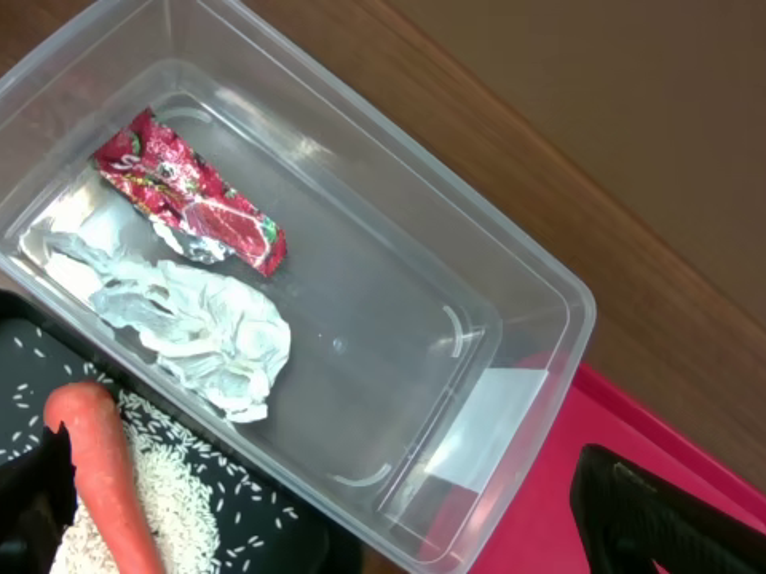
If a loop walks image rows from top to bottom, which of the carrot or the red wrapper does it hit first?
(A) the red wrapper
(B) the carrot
(A) the red wrapper
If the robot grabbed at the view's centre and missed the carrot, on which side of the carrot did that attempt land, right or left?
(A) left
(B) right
(B) right
